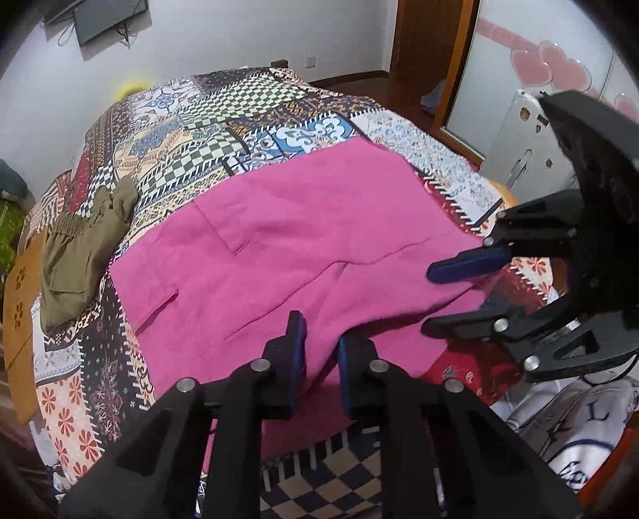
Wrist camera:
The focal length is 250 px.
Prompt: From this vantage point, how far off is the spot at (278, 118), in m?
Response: 0.395 m

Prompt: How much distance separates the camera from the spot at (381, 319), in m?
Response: 0.129 m

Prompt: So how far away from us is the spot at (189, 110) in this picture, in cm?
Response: 44.9 cm

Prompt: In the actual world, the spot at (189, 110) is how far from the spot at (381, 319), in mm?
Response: 610 mm

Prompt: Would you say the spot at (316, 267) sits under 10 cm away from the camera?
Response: No

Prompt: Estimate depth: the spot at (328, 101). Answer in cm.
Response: 43.4 cm

